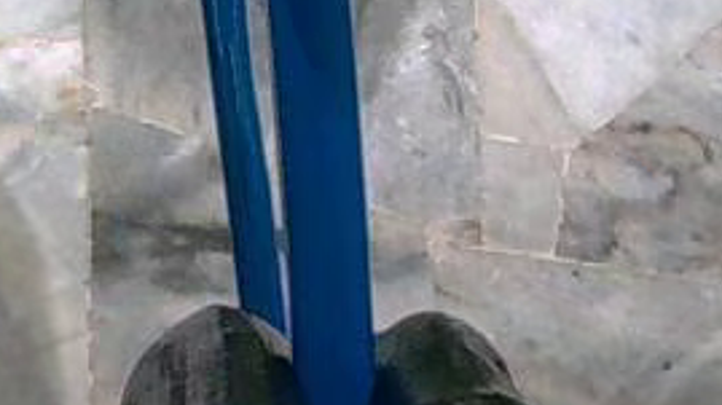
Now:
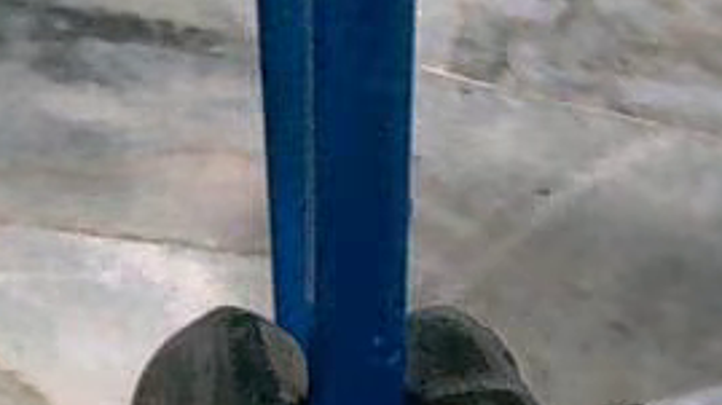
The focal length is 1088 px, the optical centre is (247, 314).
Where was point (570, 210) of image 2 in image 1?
[695, 382]
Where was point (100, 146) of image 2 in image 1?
hidden
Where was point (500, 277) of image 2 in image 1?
out of view
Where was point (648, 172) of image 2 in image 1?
out of view
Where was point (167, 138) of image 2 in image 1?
hidden
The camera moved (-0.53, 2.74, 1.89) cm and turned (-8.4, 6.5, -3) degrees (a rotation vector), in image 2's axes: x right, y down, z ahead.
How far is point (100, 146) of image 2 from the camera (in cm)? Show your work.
Match in image 1: hidden, so can't triangulate
Estimated depth ≈ 78.1 cm
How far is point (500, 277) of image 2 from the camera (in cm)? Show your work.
Match in image 1: out of view, so can't triangulate
Estimated depth ≈ 88.3 cm
